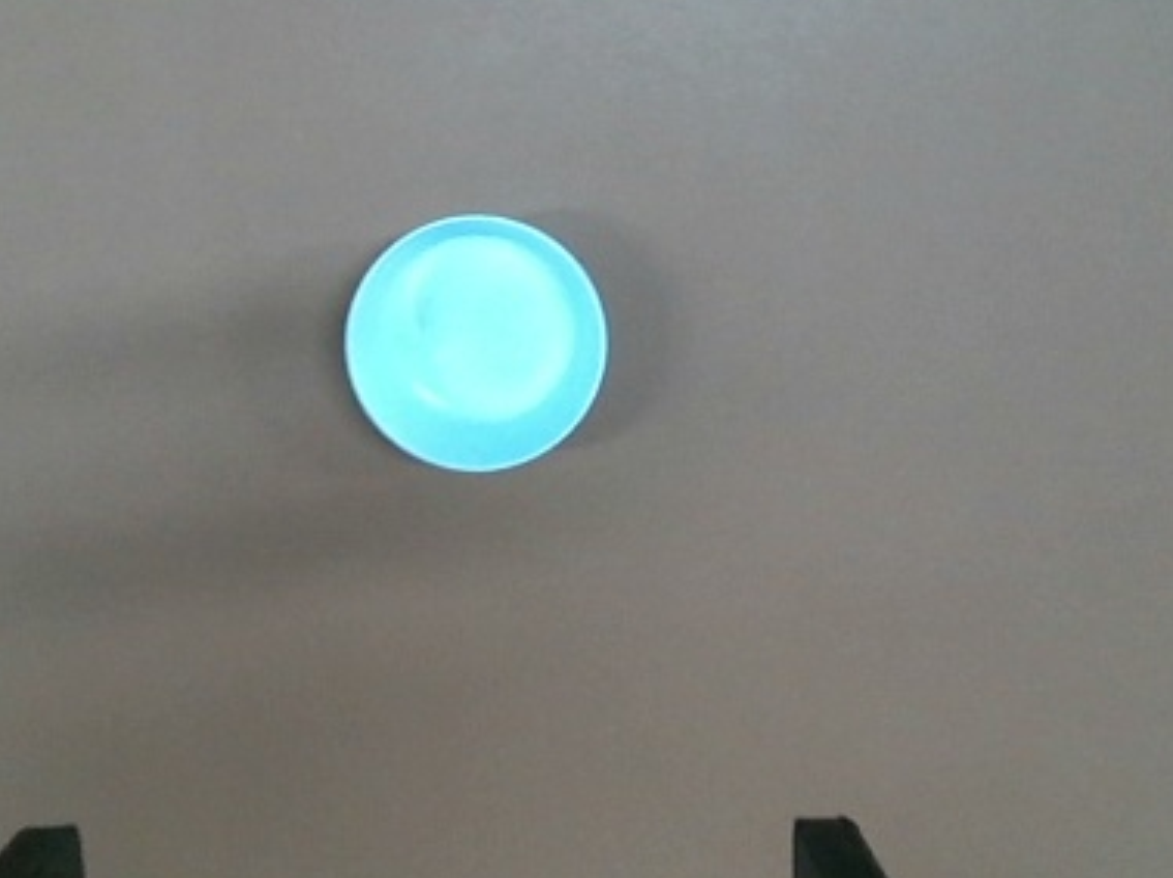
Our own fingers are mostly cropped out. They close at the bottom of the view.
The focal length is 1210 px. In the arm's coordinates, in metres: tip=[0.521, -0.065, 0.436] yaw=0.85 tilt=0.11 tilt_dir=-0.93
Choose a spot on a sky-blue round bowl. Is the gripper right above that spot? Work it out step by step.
Sky-blue round bowl: at (479, 339)
Where the gripper would land: (507, 332)
Gap right in the picture ≈ -0.014 m
Gap up in the picture ≈ -0.003 m
Picture right, in the arm's axes = (cos(yaw), sin(yaw)) = (cos(0.85), sin(0.85)) = (0.660, 0.751)
Picture up, in the arm's axes = (-sin(yaw), cos(yaw)) = (-0.751, 0.660)
Move = gap right · picture right + gap up · picture up = -0.014 · (0.660, 0.751) + (-0.003) · (-0.751, 0.660) = (-0.007, -0.012) m
New position = tip + move = (0.521, -0.065) + (-0.007, -0.012) = (0.514, -0.077) m
Length of the move = √((-0.007)² + (-0.012)²) = 0.014 m
Lined up (within 0.02 m)? 0.014 < 0.02, so yes
